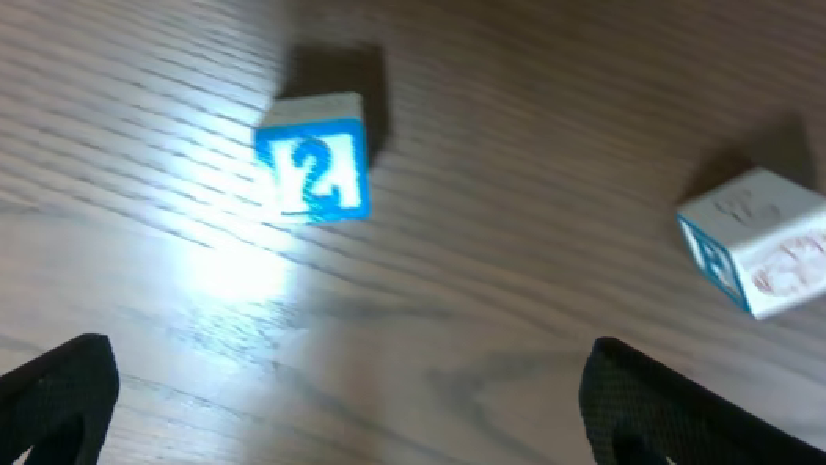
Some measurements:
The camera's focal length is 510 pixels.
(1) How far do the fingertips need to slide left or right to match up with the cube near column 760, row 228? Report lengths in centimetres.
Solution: Right 12.5 centimetres.
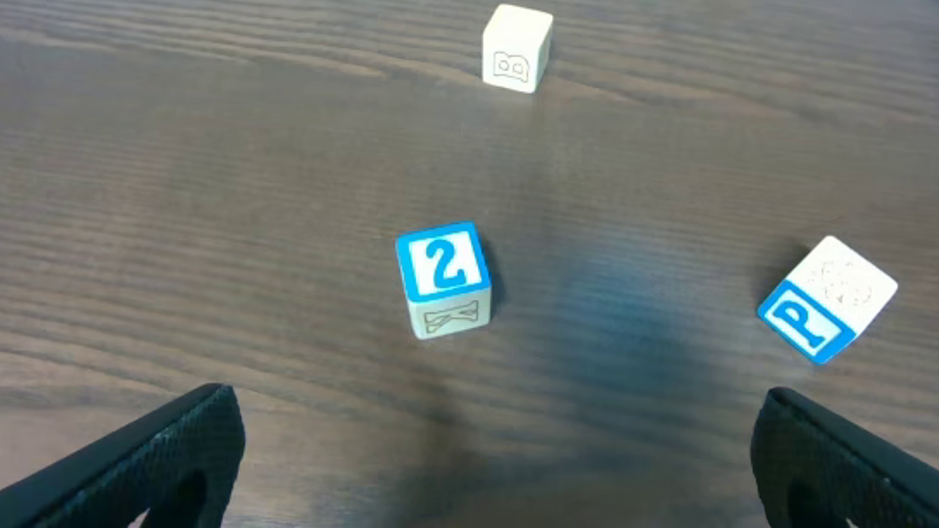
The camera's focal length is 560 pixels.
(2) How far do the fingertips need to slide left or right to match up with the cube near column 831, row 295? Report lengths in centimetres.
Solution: Right 12.2 centimetres.
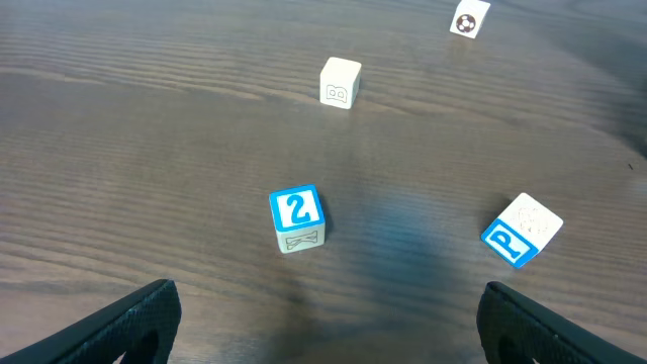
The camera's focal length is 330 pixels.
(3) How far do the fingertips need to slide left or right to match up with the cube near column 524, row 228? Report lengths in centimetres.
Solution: Right 12.2 centimetres.
